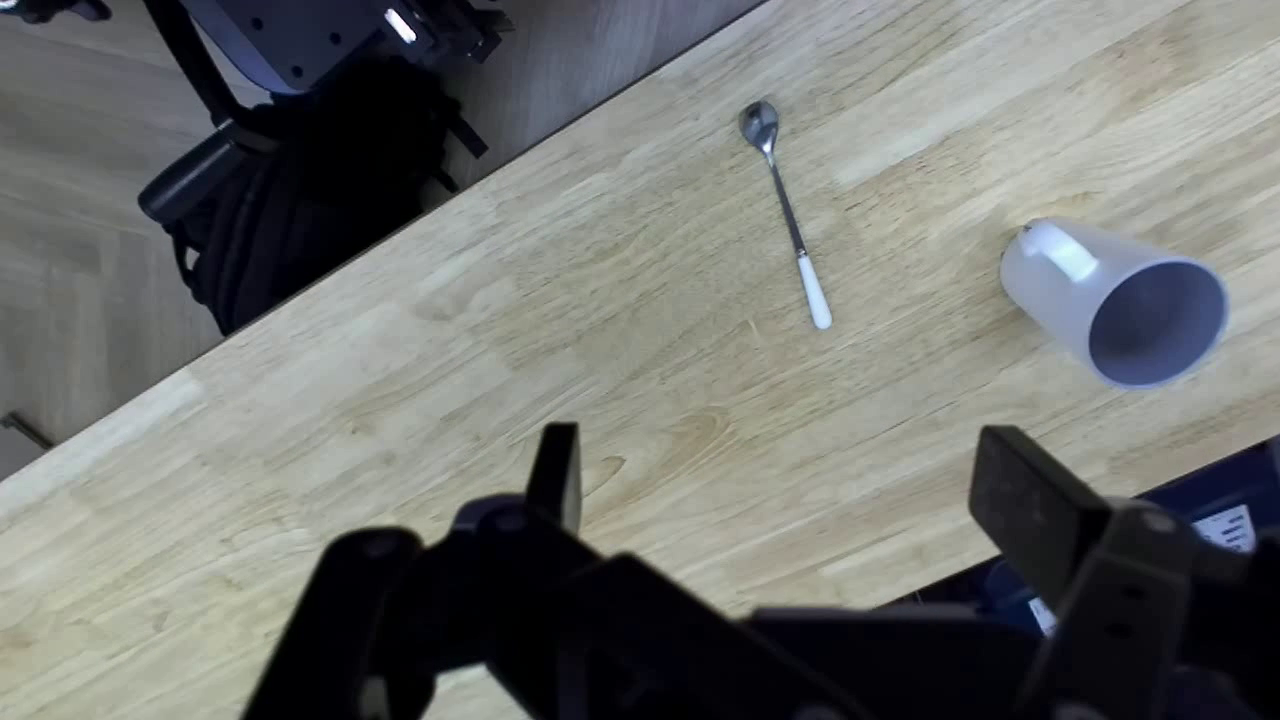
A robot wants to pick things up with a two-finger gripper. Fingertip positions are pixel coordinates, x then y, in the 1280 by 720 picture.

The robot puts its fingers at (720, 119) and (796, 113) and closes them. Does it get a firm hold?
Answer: Yes

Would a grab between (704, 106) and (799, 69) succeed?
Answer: No

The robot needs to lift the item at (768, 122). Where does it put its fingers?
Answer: [[736, 150], [781, 90]]

